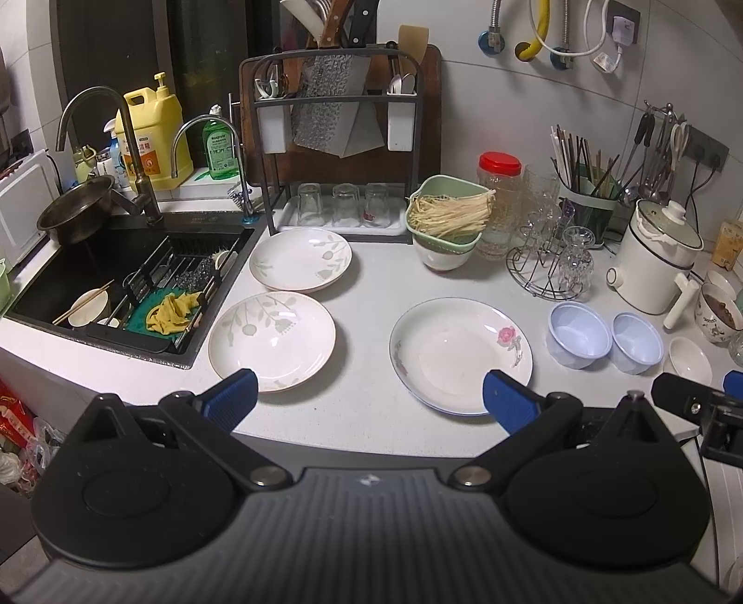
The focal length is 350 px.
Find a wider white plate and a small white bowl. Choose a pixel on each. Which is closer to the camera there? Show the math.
Wider white plate: pixel (308, 259), depth ≈ 65.2 cm
Small white bowl: pixel (442, 260), depth ≈ 58.1 cm
Comparison: 58.1 < 65.2
Answer: small white bowl
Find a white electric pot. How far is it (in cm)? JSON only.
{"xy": [659, 250], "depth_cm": 47.4}
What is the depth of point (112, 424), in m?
0.072
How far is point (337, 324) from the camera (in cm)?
53.6
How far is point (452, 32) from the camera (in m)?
0.538
